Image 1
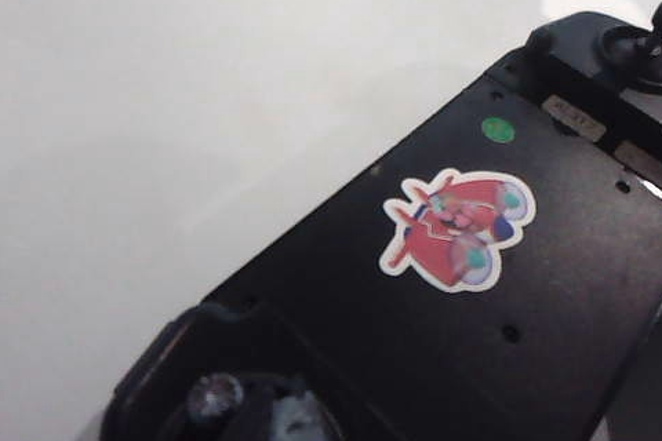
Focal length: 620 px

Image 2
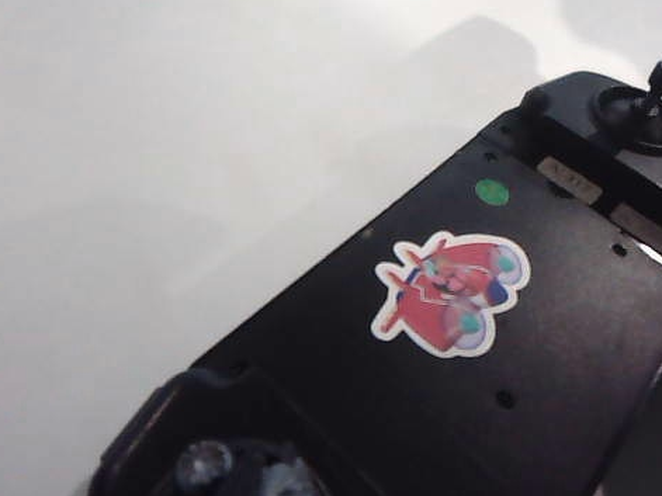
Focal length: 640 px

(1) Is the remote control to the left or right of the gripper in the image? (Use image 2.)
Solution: right
